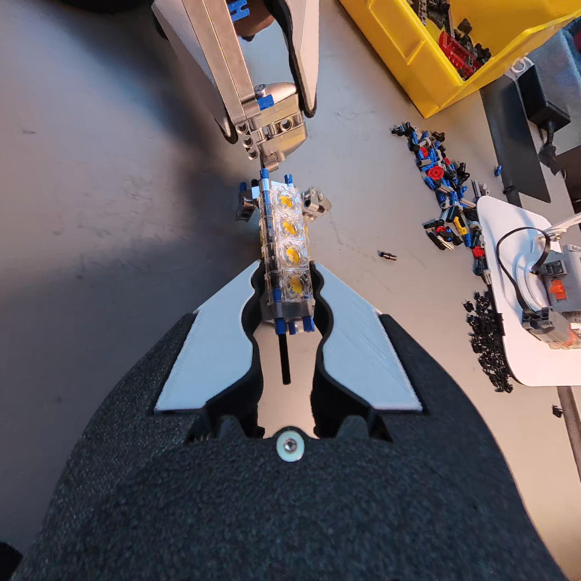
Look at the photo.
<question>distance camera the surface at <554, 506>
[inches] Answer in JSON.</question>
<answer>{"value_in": 9.0}</answer>
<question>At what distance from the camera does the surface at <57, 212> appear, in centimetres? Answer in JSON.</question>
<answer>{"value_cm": 14.5}</answer>
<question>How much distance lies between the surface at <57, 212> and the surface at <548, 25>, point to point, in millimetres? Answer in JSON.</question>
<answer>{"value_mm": 459}</answer>
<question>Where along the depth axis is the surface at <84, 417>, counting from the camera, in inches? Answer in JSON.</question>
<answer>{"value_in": 5.0}</answer>
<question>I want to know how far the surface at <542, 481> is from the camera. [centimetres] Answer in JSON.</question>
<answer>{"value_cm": 23.1}</answer>
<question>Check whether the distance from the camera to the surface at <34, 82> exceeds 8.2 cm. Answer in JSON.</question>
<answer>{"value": true}</answer>
